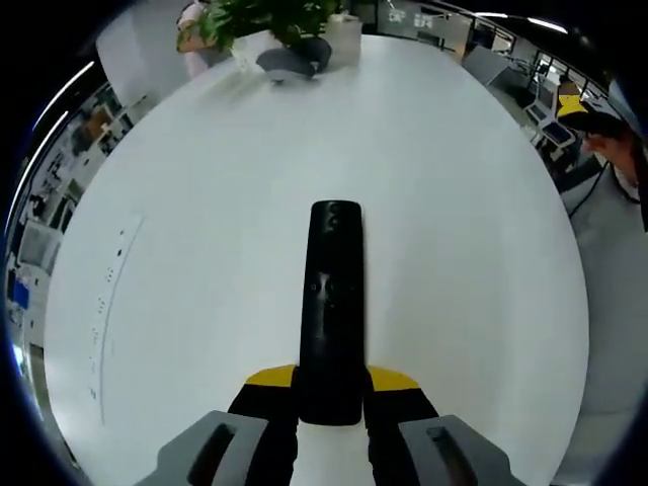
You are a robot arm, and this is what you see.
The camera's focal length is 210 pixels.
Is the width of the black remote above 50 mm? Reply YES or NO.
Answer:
NO
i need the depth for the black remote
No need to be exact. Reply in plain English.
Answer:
The black remote has a depth from the camera of 105 mm.
